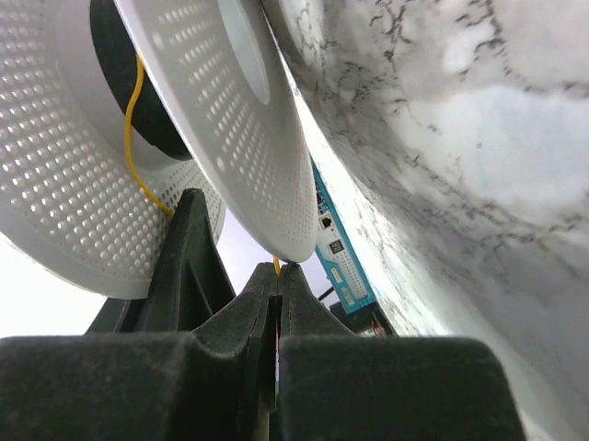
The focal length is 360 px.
Which direction and how far sideways to align the fingertips with the perforated flange at (75, 210)? Use a full sentence. -> The off-center distance of the perforated flange at (75, 210) from the gripper centerline is 0.071 m to the left.
